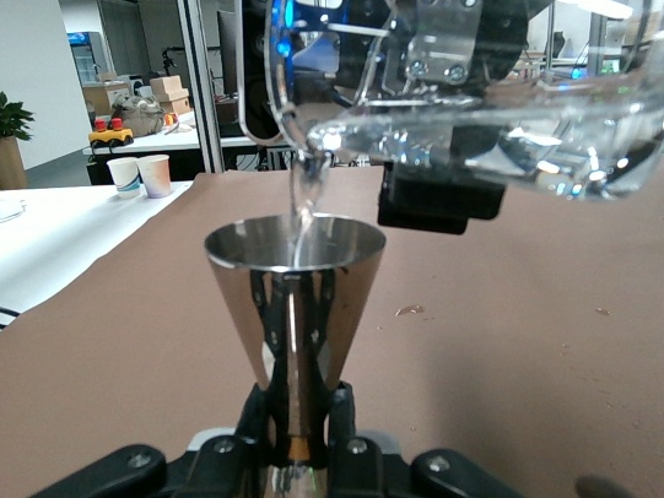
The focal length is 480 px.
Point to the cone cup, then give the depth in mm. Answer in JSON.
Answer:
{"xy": [295, 299], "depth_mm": 109}

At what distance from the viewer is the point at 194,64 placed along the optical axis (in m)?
1.09

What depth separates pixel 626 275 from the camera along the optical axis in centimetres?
57.7

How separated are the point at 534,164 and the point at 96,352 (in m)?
0.50

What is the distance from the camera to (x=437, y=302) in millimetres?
548

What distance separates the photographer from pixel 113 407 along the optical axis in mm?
417

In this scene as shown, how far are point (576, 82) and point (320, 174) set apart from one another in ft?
0.22

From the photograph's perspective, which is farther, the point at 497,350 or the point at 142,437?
the point at 497,350

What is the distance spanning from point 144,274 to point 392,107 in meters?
0.64

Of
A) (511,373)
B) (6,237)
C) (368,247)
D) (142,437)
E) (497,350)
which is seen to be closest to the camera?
(368,247)

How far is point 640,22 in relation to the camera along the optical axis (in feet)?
0.36

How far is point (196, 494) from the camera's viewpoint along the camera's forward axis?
0.305ft

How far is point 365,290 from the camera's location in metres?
0.12

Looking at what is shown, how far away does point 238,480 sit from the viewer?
0.10m

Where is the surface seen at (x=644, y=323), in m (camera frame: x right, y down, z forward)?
(0.318, 0.076, 0.480)

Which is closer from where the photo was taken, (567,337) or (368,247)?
(368,247)

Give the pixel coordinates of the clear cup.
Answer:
(486, 70)

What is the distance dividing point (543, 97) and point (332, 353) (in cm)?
8.1

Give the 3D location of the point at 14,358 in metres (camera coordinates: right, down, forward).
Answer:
(-0.336, 0.116, 0.499)
